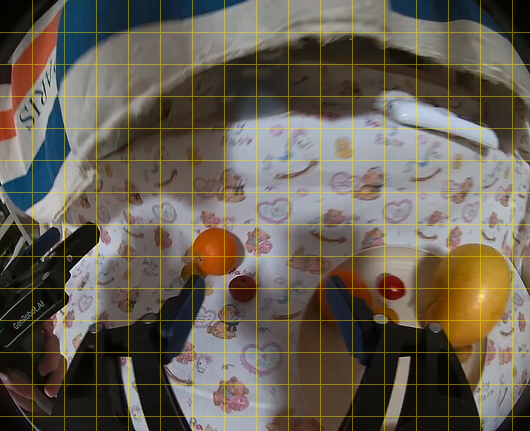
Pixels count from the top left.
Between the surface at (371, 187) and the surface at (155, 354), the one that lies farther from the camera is the surface at (371, 187).
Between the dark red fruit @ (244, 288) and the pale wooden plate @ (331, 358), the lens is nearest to the pale wooden plate.
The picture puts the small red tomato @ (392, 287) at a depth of 6.1 inches.
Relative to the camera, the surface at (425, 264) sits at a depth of 6.5 inches.
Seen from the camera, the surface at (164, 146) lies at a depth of 6.8 inches.
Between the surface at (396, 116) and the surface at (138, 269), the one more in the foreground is the surface at (396, 116).
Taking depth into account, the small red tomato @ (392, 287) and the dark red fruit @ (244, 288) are 5.5 inches apart.
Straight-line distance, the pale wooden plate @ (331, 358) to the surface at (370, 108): 9.5 inches.
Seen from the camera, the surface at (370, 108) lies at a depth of 6.6 inches.
